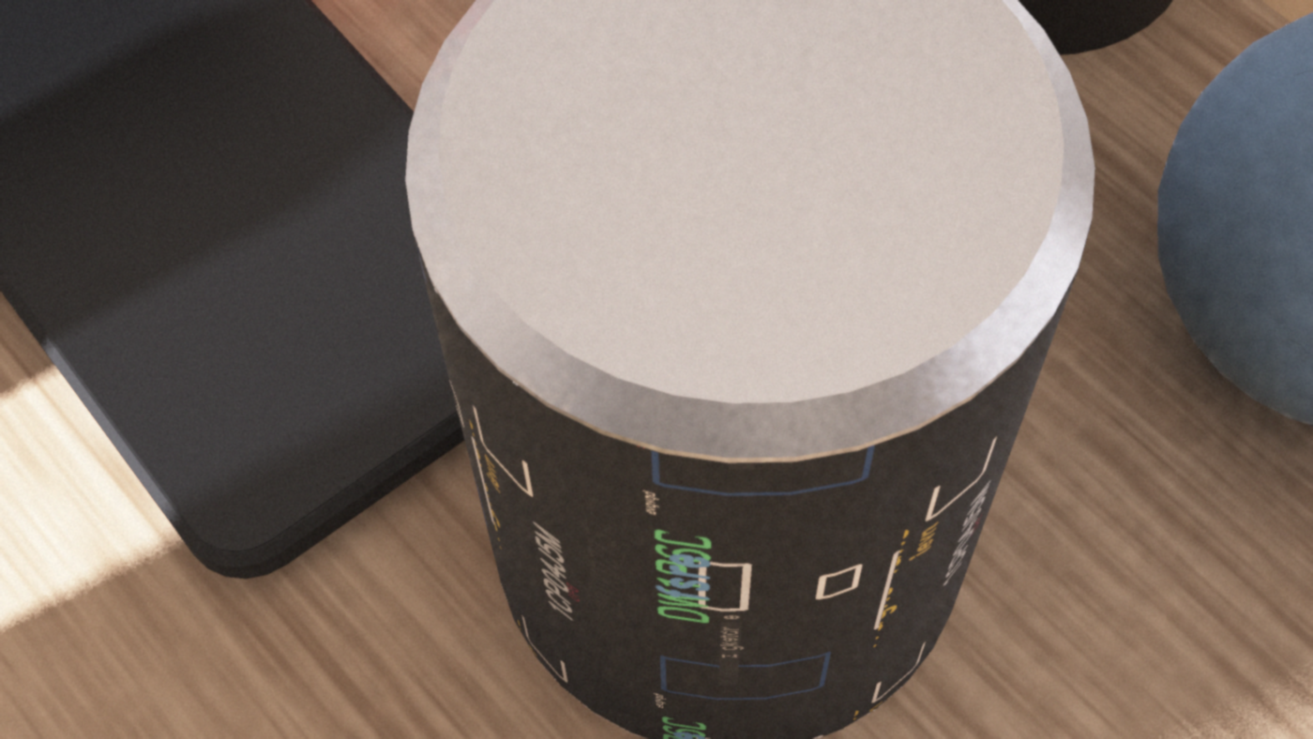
Relative to the camera, is the can at <743, 329> farther off than the point at <1270, 379>?
Answer:
No
Compared with the point at <666, 690>, is the point at <328, 465> closer to the camera?
Answer:
No
From the camera, how far is the point at <392, 103> (cm)? Roughly is fine.
Answer:
Roughly 32cm
how far away is the point at <285, 486> from the camera in this shot
I need it in cm. Roughly is fine.
Answer:
Roughly 28cm
What distance separates the point at <708, 132> from the point at <666, 690> (cm)? Roughly is fine.
Answer:
Roughly 9cm
how far away is the point at <700, 316> from the camera in this shot
I need it in cm. Roughly is fine.
Answer:
Roughly 18cm
